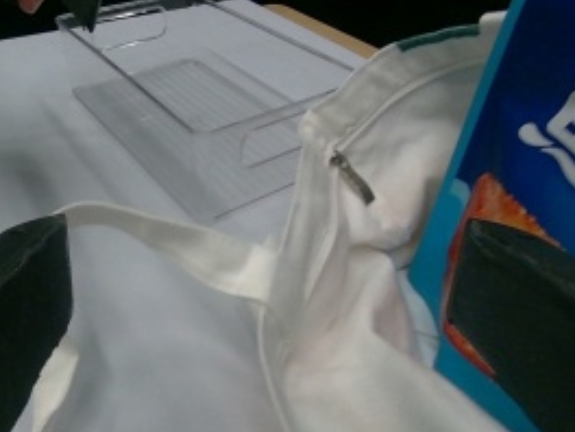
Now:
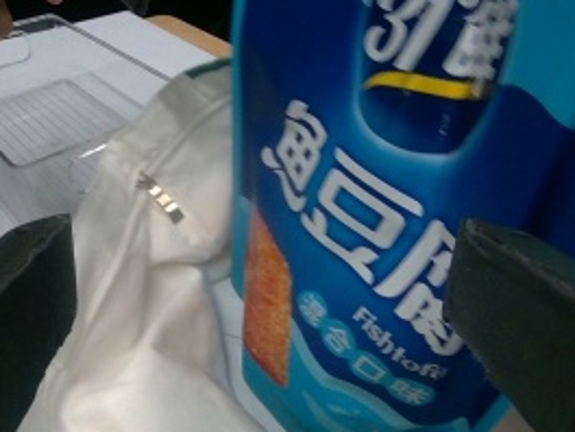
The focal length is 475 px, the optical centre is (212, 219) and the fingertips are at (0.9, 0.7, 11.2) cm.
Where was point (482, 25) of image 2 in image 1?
out of view
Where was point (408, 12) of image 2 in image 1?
out of view
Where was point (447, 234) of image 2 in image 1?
out of view
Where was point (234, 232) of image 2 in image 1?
[429, 219]
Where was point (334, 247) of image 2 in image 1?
out of view
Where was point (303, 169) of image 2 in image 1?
out of view
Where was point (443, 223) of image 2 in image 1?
out of view
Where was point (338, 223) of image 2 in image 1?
out of view
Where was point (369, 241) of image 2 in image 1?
out of view
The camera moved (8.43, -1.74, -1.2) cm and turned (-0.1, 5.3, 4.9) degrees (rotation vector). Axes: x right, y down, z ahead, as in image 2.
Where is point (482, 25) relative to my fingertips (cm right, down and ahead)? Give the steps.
In image 1: out of view, so can't triangulate
Depth ≈ 12.9 cm
Right of the camera = (x − centre x) × depth ÷ focal length = (482 − 212) × 12.9 ÷ 475 = 7.3 cm
Down from the camera = (y − centre y) × depth ÷ focal length = (25 − 219) × 12.9 ÷ 475 = -5.3 cm
From the fingertips = (right, down, depth) − fingertips = (7.3, -5.3, 12.9) − (0.9, 0.7, 11.2) = (6.4, -6.0, 1.7) cm
Would the fingertips close on that exact spot? no
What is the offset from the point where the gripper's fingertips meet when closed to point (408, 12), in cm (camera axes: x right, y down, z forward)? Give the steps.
In image 1: out of view, so can't triangulate
Depth ≈ 14.5 cm
Right of the camera = (x − centre x) × depth ÷ focal length = (408 − 212) × 14.5 ÷ 475 = 6.0 cm
Down from the camera = (y − centre y) × depth ÷ focal length = (12 − 219) × 14.5 ÷ 475 = -6.3 cm
From the fingertips = (right, down, depth) − fingertips = (6.0, -6.3, 14.5) − (0.9, 0.7, 11.2) = (5.1, -7.0, 3.3) cm
Would the fingertips close on that exact spot? no
